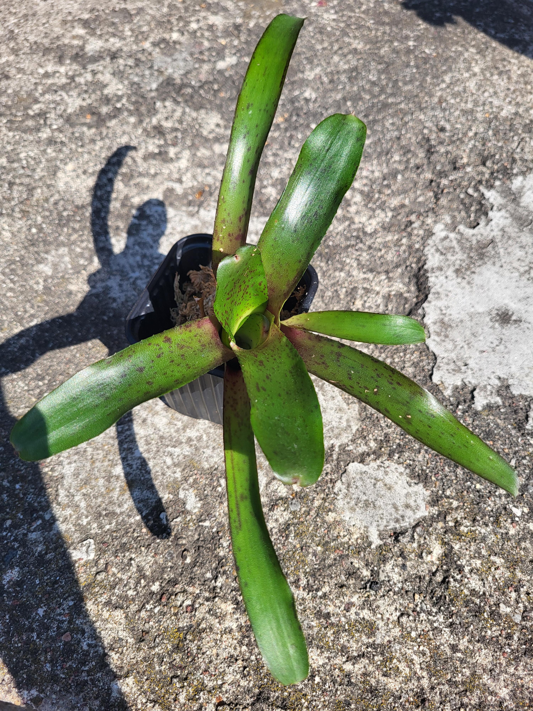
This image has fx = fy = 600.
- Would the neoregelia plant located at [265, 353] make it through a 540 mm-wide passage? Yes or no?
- Yes.
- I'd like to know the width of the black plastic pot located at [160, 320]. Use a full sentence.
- Measured across, the black plastic pot located at [160, 320] comes to 147 mm.
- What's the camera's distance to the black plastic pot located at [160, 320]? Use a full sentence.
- The camera sees the black plastic pot located at [160, 320] at a depth of 493 mm.
